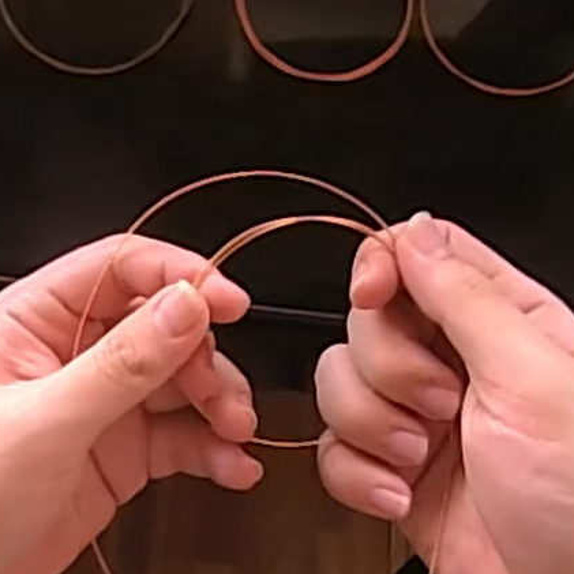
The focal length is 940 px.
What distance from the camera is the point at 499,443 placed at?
0.241 meters

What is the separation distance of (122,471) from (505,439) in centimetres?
12.0

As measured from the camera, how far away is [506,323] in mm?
244

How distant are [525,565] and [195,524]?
2.715 ft

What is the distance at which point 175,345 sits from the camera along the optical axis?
0.248 metres

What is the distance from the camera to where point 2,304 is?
267 mm

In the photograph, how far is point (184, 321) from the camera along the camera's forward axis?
9.72 inches

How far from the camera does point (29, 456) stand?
0.237 meters

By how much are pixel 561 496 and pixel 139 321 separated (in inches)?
4.49

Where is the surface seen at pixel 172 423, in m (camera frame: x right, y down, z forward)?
(-0.037, 0.043, 0.297)

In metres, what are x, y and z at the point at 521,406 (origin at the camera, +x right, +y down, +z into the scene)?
(0.057, 0.030, 0.239)

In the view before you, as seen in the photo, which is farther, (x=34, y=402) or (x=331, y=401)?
(x=331, y=401)

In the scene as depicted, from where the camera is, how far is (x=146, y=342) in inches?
9.70

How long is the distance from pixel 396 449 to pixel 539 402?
0.154 ft

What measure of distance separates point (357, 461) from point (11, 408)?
0.327 feet

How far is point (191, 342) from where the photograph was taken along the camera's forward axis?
0.249 meters

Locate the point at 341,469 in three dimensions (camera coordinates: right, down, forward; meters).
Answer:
(0.015, 0.053, 0.275)

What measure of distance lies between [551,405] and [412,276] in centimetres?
4.9

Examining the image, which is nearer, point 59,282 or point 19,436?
point 19,436

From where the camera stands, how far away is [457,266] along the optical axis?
0.258 metres
